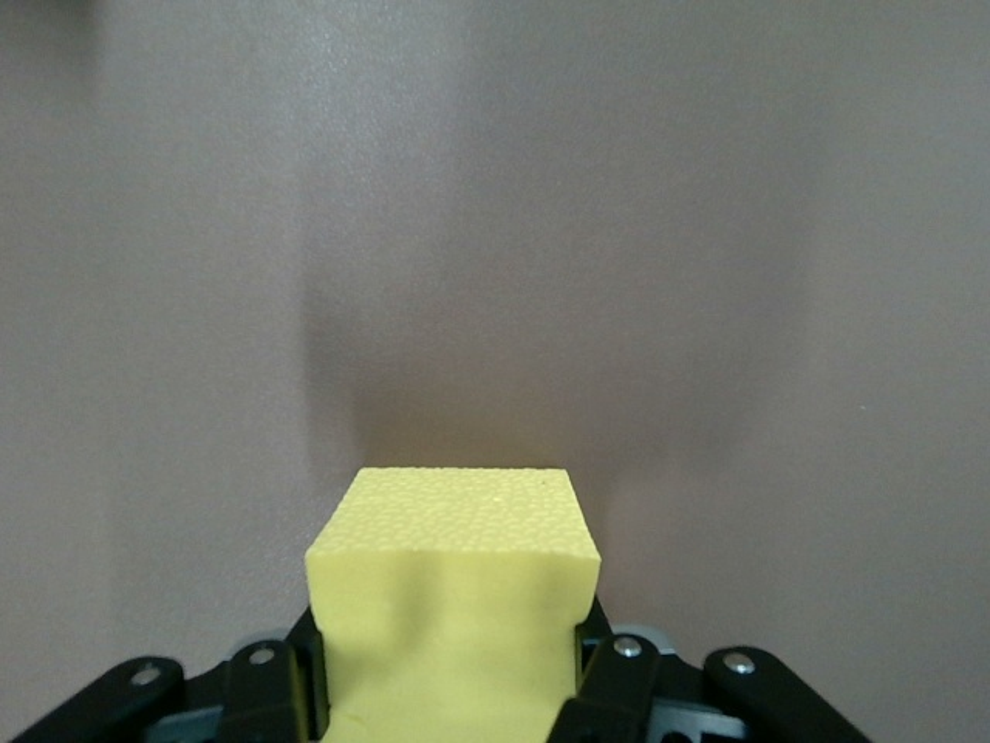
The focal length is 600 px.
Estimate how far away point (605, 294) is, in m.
0.17
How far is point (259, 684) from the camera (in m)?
0.10
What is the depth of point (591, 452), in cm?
18.0
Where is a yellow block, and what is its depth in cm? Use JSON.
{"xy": [452, 576], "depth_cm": 11.5}
